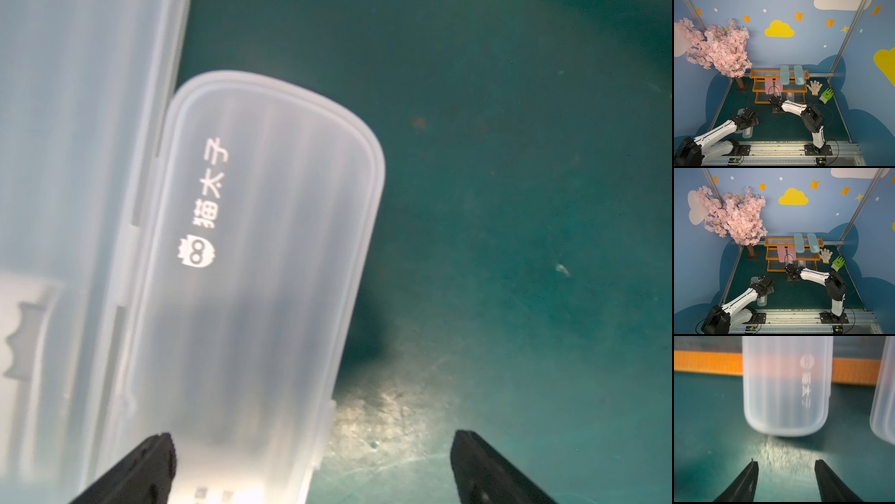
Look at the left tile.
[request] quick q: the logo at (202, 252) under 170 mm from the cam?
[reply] Yes
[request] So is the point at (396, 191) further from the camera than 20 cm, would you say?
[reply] No
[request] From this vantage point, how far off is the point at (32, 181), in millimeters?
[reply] Approximately 87 mm.
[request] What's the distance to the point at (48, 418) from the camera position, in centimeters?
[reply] Roughly 8.8 cm.
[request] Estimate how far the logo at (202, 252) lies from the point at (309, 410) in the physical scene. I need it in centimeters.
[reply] My estimate is 7.0 cm.
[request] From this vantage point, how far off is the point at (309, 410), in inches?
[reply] About 4.4 in.
